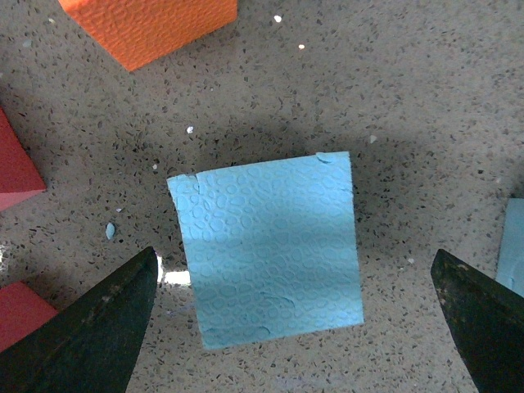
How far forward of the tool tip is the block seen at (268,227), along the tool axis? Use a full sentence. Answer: The along-axis distance from the fingertips to the block seen at (268,227) works out to 0.6 cm.
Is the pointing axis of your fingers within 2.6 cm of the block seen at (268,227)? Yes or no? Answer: Yes.
